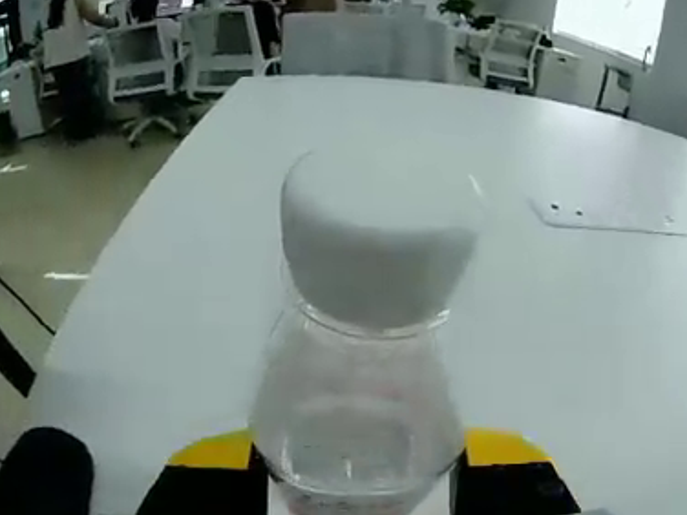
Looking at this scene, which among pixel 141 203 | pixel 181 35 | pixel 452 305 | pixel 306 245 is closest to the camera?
pixel 306 245

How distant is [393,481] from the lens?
0.08m

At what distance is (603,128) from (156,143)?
2543 millimetres

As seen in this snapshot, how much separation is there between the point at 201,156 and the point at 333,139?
0.588 feet

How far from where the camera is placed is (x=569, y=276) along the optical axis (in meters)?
0.31

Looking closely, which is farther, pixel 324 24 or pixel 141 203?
pixel 324 24

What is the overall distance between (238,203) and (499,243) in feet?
0.85

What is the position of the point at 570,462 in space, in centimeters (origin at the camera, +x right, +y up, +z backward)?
(13.3, -12.1, -17.4)

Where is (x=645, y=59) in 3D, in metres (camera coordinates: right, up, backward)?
(2.408, 1.623, -2.078)

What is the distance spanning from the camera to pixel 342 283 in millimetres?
55

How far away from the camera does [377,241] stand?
0.163 ft

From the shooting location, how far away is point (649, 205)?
437 millimetres

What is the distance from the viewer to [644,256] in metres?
0.34

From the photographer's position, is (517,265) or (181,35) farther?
(181,35)

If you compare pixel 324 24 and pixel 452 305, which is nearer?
pixel 452 305

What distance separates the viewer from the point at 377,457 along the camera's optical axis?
0.250ft

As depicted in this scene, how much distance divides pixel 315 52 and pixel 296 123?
1.373 ft

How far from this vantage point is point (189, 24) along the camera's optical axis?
209.2 centimetres

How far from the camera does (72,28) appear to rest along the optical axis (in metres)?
1.92

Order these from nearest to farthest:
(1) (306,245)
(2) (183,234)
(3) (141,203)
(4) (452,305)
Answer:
(1) (306,245)
(4) (452,305)
(2) (183,234)
(3) (141,203)

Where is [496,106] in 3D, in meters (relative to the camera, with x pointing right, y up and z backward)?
(0.318, 0.319, -0.724)

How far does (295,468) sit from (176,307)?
21.7 cm

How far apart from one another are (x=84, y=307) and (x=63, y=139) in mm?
3398
